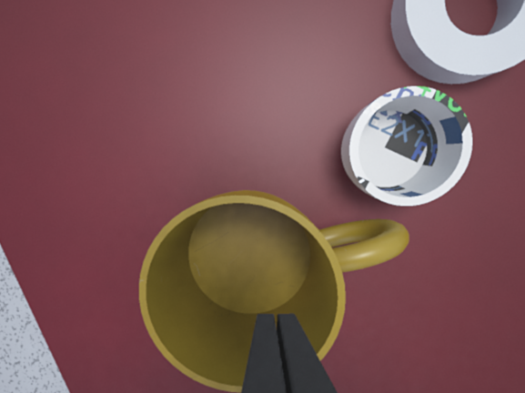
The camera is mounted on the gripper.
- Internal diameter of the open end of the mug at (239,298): 0.07 m
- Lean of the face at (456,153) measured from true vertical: 1°
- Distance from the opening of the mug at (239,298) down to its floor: 0.06 m
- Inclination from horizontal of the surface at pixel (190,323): 87°
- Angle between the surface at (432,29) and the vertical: 90°
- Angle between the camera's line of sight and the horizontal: 84°
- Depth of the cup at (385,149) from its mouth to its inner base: 0.03 m
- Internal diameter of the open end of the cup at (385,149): 0.04 m
